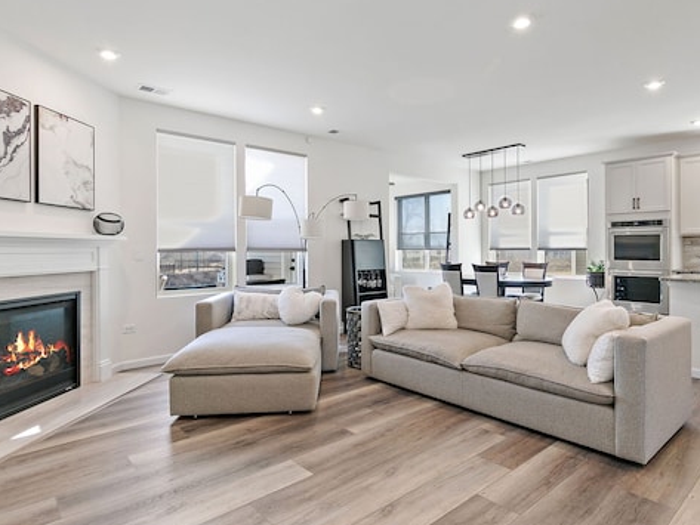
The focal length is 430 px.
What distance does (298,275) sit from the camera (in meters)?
6.18

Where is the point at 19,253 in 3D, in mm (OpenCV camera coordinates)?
(-2508, -74, 3423)

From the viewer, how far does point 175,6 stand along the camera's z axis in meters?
2.77

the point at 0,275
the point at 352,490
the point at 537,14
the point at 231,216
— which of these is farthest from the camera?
the point at 231,216

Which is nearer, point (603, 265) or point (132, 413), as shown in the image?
point (132, 413)

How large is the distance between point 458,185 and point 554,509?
678 centimetres

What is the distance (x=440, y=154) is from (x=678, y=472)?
5.75m

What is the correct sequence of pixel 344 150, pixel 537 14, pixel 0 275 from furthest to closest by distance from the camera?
pixel 344 150 → pixel 0 275 → pixel 537 14

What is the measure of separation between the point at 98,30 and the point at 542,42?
10.7 feet

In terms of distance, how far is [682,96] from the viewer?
4.19 meters

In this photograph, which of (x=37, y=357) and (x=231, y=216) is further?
(x=231, y=216)

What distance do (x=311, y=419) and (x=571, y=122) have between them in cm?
467

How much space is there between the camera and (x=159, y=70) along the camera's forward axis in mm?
3801

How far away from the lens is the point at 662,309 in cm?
558

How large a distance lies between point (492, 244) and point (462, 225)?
28.2 inches

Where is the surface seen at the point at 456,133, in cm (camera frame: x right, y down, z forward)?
(150, -181, 586)

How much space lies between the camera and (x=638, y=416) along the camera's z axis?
2.33m

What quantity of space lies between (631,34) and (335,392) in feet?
11.8

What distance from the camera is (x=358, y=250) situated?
6.23 metres

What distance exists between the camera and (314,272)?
6.07 meters

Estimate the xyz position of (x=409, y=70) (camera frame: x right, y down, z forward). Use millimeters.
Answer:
(527, -1698, 3691)

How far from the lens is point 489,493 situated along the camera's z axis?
2169mm

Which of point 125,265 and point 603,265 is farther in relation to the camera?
point 603,265
